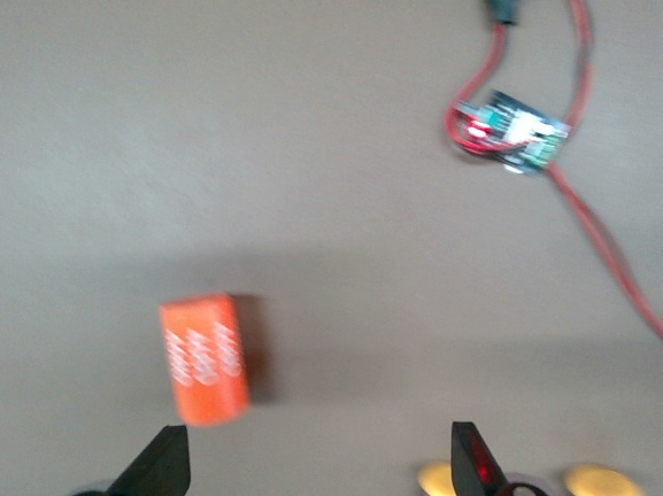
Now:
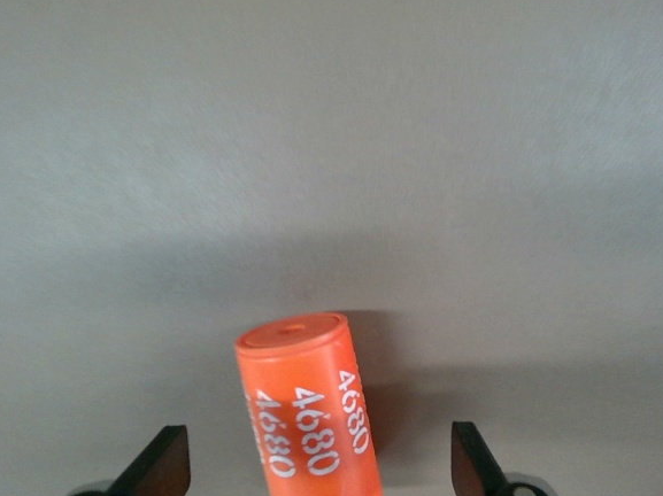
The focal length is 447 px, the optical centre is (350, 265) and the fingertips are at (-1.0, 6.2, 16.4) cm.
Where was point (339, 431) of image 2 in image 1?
[219, 361]
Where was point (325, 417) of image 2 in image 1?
[211, 352]
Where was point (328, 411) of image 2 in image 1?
[213, 349]
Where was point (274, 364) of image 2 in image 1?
[181, 317]
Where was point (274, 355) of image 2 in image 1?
[182, 312]
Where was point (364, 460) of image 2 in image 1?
[236, 382]
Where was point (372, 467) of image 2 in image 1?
[242, 387]
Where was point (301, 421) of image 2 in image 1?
[196, 353]
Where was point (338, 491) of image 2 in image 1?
[217, 397]
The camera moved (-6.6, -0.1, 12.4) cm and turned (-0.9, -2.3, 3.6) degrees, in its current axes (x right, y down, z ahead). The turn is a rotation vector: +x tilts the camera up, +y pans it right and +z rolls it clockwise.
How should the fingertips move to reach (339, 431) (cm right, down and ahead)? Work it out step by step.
Match in image 1: (219, 361)
Lens distortion: small
Without the rotation = (219, 361) rotated by (0.9, 2.3, -3.6) degrees = (245, 360)
Shift in x = 245 - 339 = -94 px
Pixels from centre = 245 - 350 = -105 px
Depth = (focal length × move right - pixels from centre × move ahead) / shift = (447 × (-6.6) - (-105) × 12.4) / (-94) = (-2950.2 - (-1302)) / (-94) = -1648.2 / (-94) = 17.5 cm
Right of the camera = (x - centre x) × depth / focal length = (339 - 350) × 17.5 / 447 = -0.4 cm
Down from the camera = (y - centre y) × depth / focal length = (431 - 265) × 17.5 / 447 = 6.5 cm
From the fingertips = (right, down, depth) - fingertips = (-0.4, 6.5, 17.5) - (-1.0, 6.2, 16.4) = (0.6, 0.3, 1.1) cm
If I closed now, would that point be between the fingertips? maybe
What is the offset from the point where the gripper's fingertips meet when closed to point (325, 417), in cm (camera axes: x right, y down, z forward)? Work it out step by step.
Match in image 1: (211, 352)
Lens distortion: small
Without the rotation = (211, 352) rotated by (0.9, 2.3, -3.6) degrees = (236, 352)
Shift in x = 236 - 325 = -89 px
Pixels from centre = 236 - 350 = -114 px
Depth = (focal length × move right - pixels from centre × move ahead) / shift = (447 × (-6.6) - (-114) × 12.4) / (-89) = (-2950.2 - (-1413.6)) / (-89) = -1536.6 / (-89) = 17.3 cm
Right of the camera = (x - centre x) × depth / focal length = (325 - 350) × 17.3 / 447 = -1.0 cm
Down from the camera = (y - centre y) × depth / focal length = (417 - 265) × 17.3 / 447 = 5.9 cm
From the fingertips = (right, down, depth) - fingertips = (-1.0, 5.9, 17.3) - (-1.0, 6.2, 16.4) = (0.0, -0.3, 0.9) cm
If I closed now, would that point be between the fingertips? maybe
